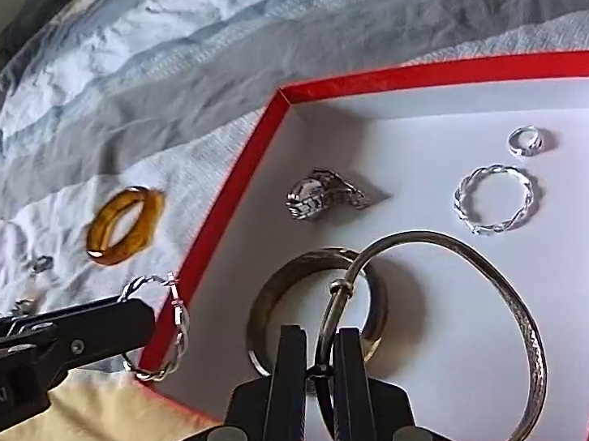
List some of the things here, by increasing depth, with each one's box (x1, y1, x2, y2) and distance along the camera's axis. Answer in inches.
silver ring: [507, 126, 547, 157]; 9.6 in
wide metal bangle: [246, 248, 388, 376]; 10.3 in
silver ring: [286, 168, 373, 220]; 11.1 in
amber bangle: [85, 186, 165, 267]; 15.2 in

